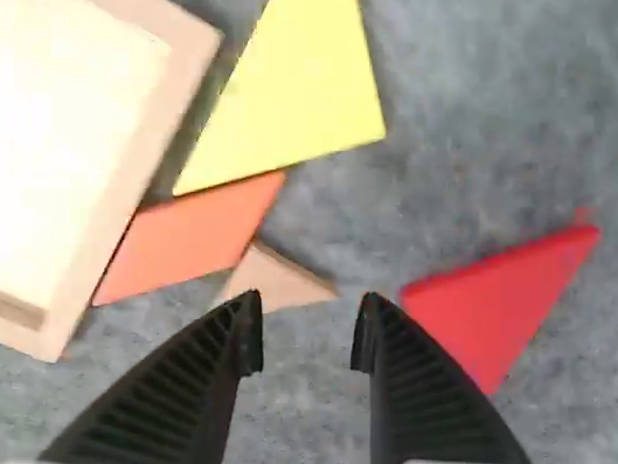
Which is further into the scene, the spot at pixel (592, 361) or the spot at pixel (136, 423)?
spot at pixel (592, 361)
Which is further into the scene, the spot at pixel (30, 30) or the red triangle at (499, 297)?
red triangle at (499, 297)
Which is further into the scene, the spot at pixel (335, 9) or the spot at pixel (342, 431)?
spot at pixel (342, 431)
